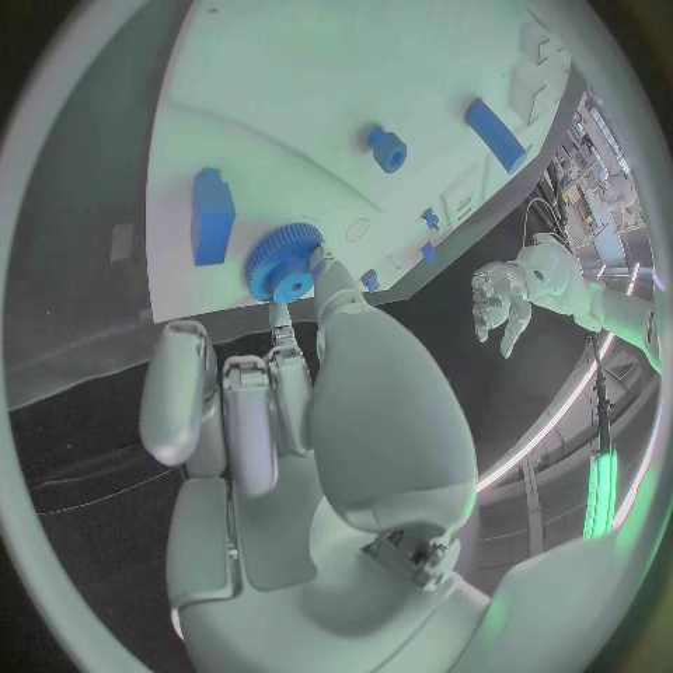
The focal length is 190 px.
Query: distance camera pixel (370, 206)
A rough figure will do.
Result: 0.13 m
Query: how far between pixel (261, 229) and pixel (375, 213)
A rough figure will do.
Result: 0.09 m
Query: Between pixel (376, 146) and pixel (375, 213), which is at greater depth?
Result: Pixel (375, 213)
